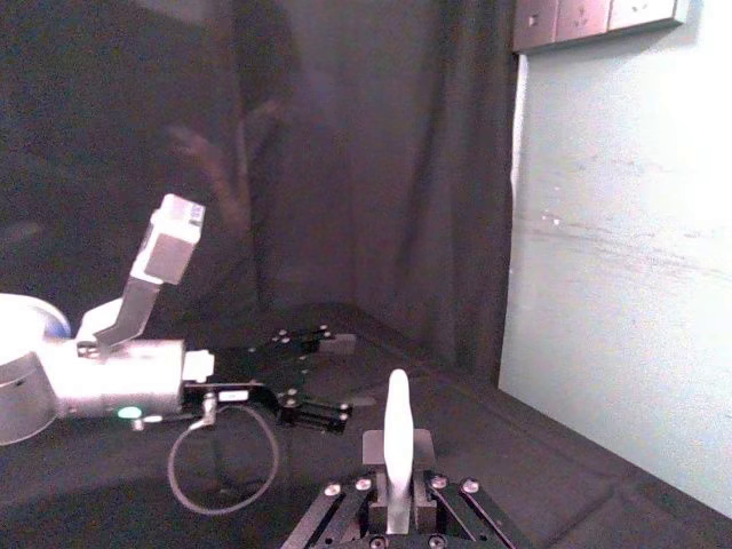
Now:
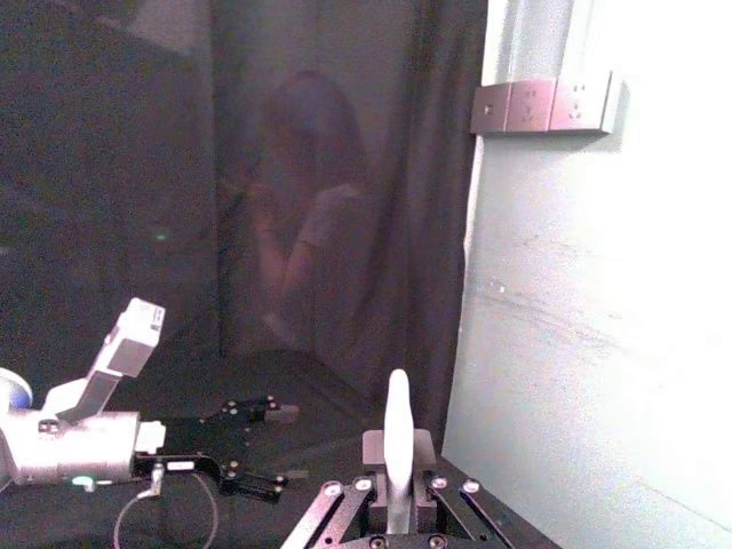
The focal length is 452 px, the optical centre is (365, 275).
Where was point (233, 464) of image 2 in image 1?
[292, 392]
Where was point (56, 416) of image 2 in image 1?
[94, 337]
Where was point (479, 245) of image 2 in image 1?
[528, 176]
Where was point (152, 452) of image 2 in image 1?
[202, 381]
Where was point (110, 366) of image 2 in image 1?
[147, 271]
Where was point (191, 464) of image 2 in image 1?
[245, 394]
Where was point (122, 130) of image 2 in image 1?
[141, 69]
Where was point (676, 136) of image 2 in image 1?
out of view
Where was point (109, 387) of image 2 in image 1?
[148, 297]
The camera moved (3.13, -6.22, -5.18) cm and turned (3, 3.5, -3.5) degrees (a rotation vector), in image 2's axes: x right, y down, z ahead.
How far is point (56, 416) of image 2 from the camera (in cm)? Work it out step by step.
In image 1: (94, 337)
Lens distortion: small
With the camera's turn undone = (94, 337) rotated by (-3, -3.5, 3.5) degrees = (48, 346)
Parallax in y = 346 - 416 = -70 px
Pixels from centre = 346 - 275 = 71 px
Depth = (focal length * move down - pixels from centre * move ahead) / parallax = (452 * (-6.22) - 71 * (-5.18)) / (-70) = (-2811.44 - (-367.78)) / (-70) = -2443.66 / (-70) = 34.9 cm
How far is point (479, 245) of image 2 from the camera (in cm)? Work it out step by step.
In image 1: (528, 176)
Lens distortion: small
With the camera's turn undone = (528, 176) rotated by (-3, -3.5, 3.5) degrees = (501, 211)
Parallax in y = 211 - 245 = -34 px
Pixels from centre = 211 - 275 = -64 px
Depth = (focal length * move down - pixels from centre * move ahead) / parallax = (452 * (-6.22) - (-64) * (-5.18)) / (-34) = (-2811.44 - 331.52) / (-34) = -3142.96 / (-34) = 92.4 cm
